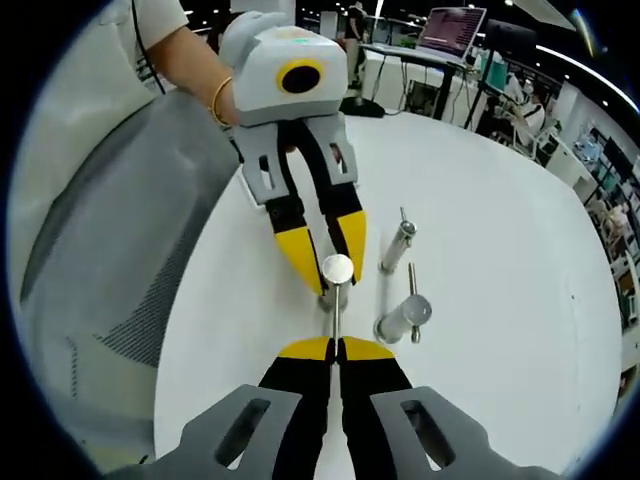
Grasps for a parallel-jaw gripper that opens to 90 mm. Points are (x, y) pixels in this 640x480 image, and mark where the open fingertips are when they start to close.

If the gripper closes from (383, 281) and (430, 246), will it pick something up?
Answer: No

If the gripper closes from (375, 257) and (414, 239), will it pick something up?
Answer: Yes

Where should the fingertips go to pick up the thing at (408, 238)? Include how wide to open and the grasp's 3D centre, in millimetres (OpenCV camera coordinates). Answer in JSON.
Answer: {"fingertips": [[362, 252], [427, 250]], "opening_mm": 60, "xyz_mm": [56, 6, 172]}

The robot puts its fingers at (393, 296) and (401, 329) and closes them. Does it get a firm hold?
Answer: No

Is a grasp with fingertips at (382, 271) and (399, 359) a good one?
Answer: Yes

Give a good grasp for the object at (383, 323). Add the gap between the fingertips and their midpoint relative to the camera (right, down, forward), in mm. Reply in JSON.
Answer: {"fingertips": [[389, 272], [404, 355]], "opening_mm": 64, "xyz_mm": [48, 49, 142]}

